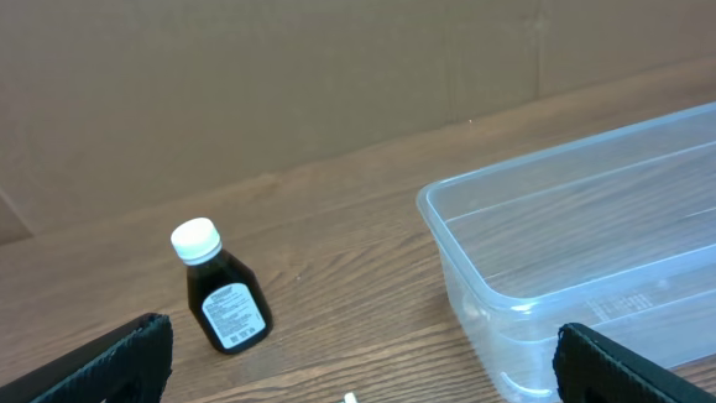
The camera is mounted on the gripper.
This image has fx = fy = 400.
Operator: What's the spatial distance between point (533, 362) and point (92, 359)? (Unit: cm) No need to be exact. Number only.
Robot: 21
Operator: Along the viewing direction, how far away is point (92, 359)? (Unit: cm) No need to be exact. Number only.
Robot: 7
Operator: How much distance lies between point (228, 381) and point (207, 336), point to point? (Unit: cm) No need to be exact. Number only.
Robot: 4
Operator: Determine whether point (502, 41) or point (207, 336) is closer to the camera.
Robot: point (207, 336)
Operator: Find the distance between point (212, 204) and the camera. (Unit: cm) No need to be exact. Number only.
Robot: 56
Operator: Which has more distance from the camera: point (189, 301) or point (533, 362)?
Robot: point (189, 301)
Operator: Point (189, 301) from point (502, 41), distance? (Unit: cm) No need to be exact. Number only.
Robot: 53
